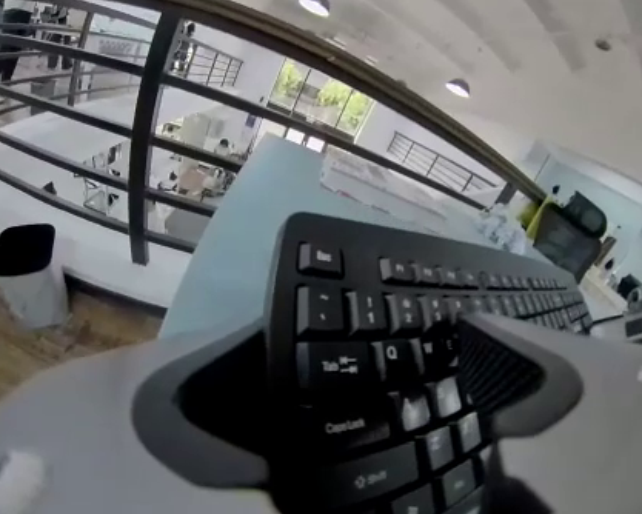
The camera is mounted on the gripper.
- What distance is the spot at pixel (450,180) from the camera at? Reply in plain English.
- I'd say 4.86 m.
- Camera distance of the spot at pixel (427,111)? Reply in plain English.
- It's 0.55 m away.
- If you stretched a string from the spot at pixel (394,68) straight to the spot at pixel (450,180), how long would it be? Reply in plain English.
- Somewhere around 4.04 m.
